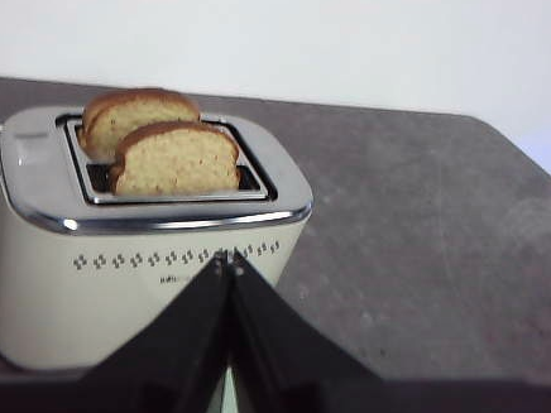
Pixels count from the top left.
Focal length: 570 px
sideways move to the cream toaster near (x=147, y=268) ... 60mm to the left
